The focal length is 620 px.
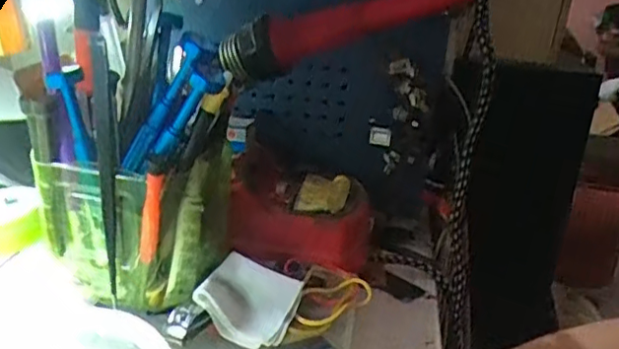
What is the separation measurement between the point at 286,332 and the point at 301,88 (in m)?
0.194

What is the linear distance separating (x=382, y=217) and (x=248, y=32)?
0.596 feet

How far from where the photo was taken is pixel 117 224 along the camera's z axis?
293 mm

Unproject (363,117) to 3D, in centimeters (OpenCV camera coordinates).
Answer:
(3.8, -4.0, 43.8)

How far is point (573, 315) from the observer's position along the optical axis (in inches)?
60.59

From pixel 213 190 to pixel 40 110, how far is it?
9.3 cm

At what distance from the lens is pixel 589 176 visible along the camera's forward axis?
1.807m

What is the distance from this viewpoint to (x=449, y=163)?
2.226 ft

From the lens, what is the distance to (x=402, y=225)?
467 mm

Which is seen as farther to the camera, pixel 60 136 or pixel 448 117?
pixel 448 117

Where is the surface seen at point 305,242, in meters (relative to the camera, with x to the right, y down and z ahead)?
(-0.003, 0.040, 0.369)

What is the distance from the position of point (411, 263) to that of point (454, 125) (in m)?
0.232

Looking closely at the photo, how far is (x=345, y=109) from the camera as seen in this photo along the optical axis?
1.438ft

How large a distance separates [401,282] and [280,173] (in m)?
0.115

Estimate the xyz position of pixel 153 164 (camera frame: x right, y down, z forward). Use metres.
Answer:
(-0.071, -0.005, 0.280)

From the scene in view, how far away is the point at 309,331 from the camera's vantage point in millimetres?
311

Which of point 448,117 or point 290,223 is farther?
point 448,117

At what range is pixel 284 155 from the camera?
1.468ft

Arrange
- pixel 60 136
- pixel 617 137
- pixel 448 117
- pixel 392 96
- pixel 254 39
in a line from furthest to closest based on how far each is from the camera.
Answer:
pixel 617 137
pixel 448 117
pixel 392 96
pixel 254 39
pixel 60 136

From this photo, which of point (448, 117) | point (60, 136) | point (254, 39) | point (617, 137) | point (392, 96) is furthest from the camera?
point (617, 137)

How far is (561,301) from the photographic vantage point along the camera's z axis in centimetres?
150.8

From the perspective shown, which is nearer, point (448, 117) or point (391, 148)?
point (391, 148)
